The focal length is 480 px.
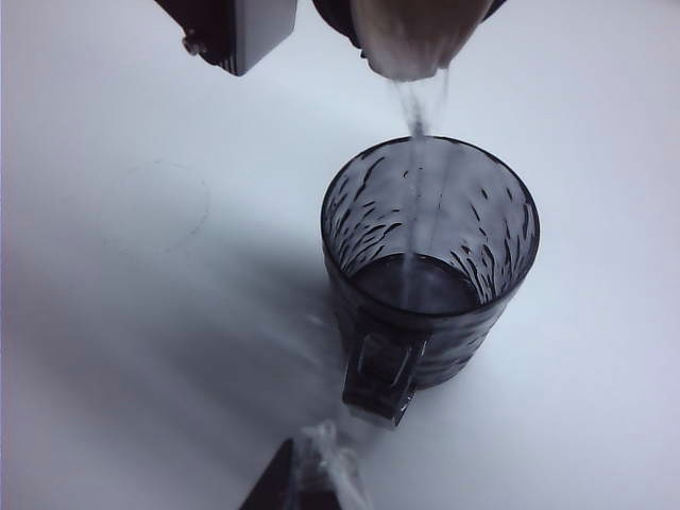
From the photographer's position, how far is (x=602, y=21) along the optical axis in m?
0.369

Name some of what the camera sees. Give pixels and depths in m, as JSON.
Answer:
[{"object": "cup", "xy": [429, 266], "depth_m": 0.257}]

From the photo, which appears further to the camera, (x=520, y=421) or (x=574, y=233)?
(x=574, y=233)

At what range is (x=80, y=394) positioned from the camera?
24.3cm

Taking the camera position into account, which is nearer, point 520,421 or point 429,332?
point 429,332

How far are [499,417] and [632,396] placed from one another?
6.5 cm

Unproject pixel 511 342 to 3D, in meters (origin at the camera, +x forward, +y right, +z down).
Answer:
(0.247, 0.084, 0.045)

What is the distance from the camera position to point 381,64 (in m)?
0.140

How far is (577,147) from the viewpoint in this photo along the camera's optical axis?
30.9cm

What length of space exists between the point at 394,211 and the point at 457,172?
3.8cm

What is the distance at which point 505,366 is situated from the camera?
0.792 feet

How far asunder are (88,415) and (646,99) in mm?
387

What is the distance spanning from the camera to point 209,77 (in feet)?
1.169

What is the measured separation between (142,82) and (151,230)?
0.438 feet

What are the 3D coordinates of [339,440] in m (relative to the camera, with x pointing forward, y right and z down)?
(0.227, -0.003, 0.088)

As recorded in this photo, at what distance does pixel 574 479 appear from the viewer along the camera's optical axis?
215 mm

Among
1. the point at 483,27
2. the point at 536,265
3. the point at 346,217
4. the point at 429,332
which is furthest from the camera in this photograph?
the point at 483,27

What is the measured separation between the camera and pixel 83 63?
0.370 metres
